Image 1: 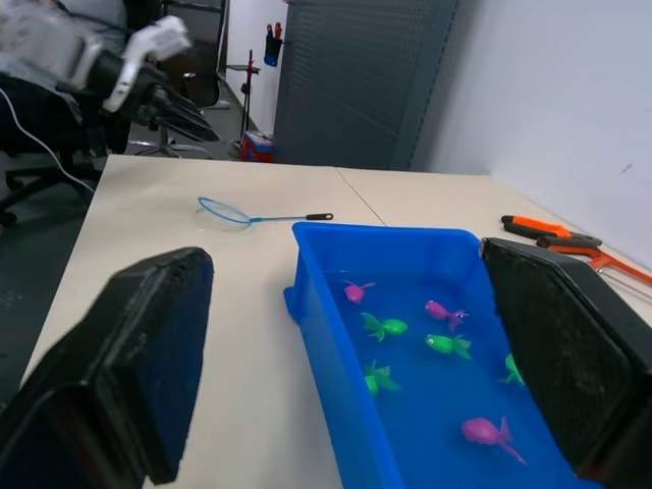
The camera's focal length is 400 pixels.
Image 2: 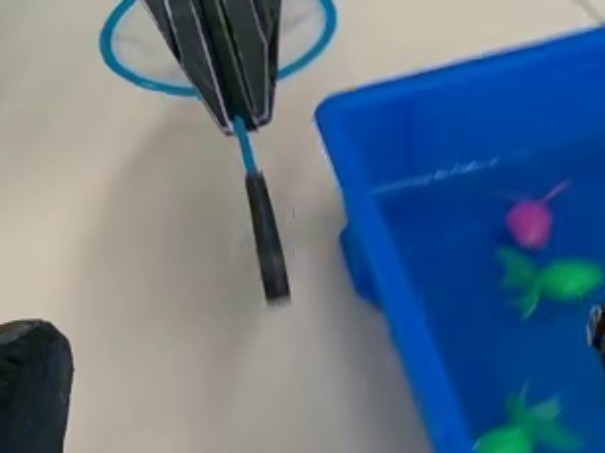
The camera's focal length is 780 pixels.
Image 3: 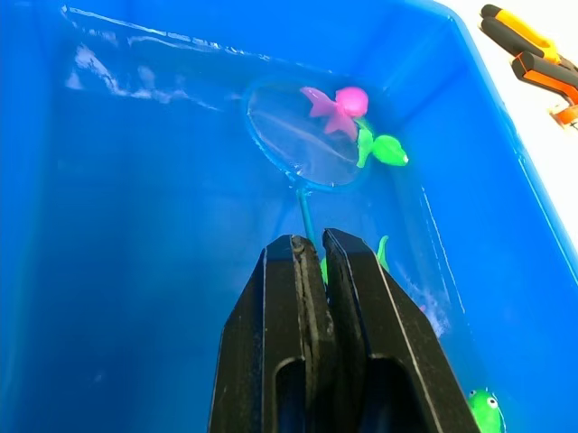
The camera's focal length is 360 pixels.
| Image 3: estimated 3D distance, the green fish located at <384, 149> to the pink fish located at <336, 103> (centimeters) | 4 |
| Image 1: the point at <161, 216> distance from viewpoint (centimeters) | 48 |
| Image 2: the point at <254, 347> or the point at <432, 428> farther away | point at <254, 347> |
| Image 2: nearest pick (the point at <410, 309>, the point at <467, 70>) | point at <410, 309> |
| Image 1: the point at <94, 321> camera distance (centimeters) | 6 |
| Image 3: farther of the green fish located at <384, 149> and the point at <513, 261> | green fish located at <384, 149> |
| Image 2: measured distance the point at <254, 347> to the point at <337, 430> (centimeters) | 6 |
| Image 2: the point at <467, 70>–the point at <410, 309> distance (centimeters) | 12 |
